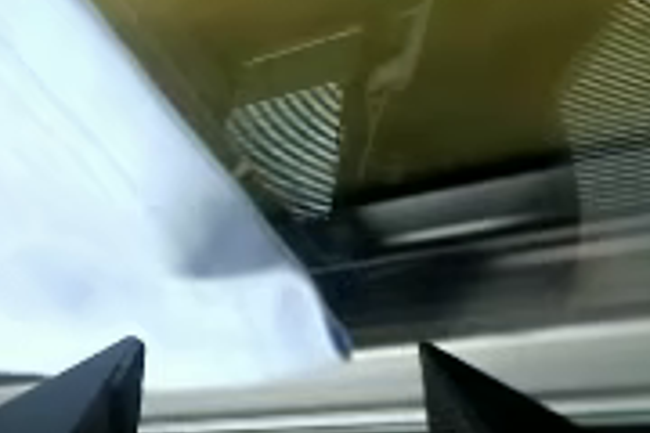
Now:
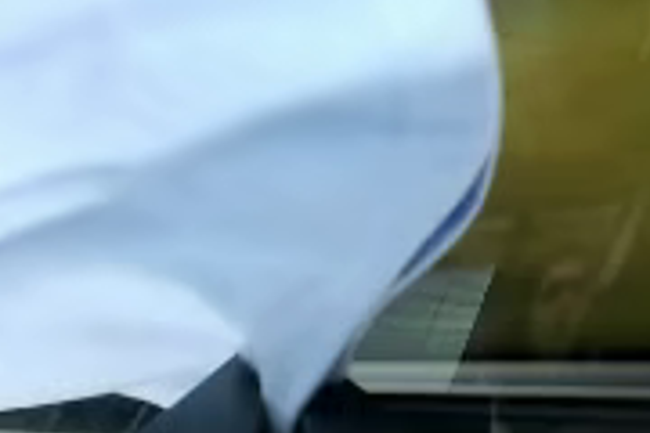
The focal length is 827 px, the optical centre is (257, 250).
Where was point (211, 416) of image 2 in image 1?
on the gripper
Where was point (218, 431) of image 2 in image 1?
on the gripper
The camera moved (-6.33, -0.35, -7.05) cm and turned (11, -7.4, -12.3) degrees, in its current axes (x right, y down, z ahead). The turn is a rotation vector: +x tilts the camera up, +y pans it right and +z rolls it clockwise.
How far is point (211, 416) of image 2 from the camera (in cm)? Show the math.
Same point in image 1: it moves with the camera, so can't triangulate
Depth by eye ≈ 12.4 cm
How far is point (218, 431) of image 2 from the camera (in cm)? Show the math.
Same point in image 1: it moves with the camera, so can't triangulate
Depth by eye ≈ 11.9 cm
